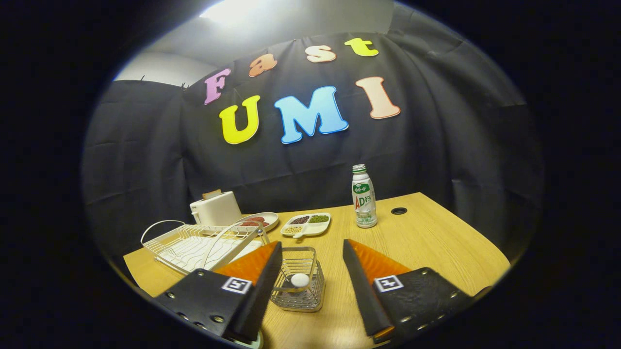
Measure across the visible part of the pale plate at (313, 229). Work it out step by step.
Physical size ≈ 16.4 cm
Opposite edges: (281, 228), (330, 221)
Size in the image = √((330 − 281)² + (228 − 221)²) = 49 px
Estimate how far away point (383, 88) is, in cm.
65.8
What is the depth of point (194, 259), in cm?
30.2
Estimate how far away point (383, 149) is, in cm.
70.7
